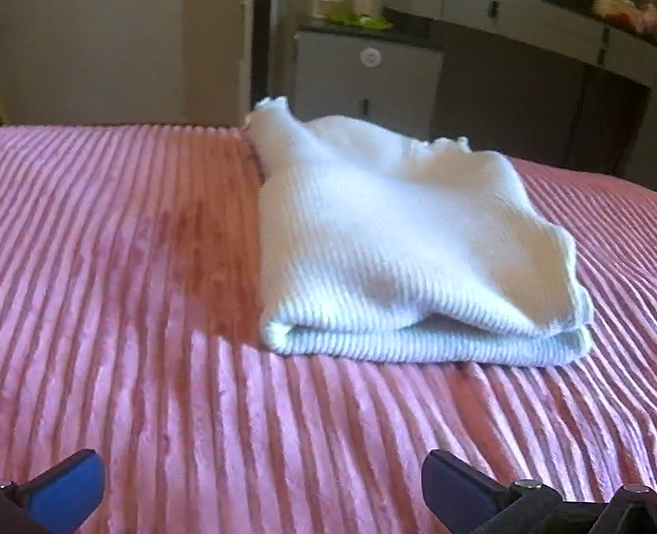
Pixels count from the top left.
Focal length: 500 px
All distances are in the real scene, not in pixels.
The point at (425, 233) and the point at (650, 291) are 23.7 cm apart.
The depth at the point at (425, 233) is 27.9 cm.
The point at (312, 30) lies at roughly 125.4 cm from the camera.
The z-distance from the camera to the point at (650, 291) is 36.0 cm.
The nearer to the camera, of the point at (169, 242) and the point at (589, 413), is the point at (589, 413).
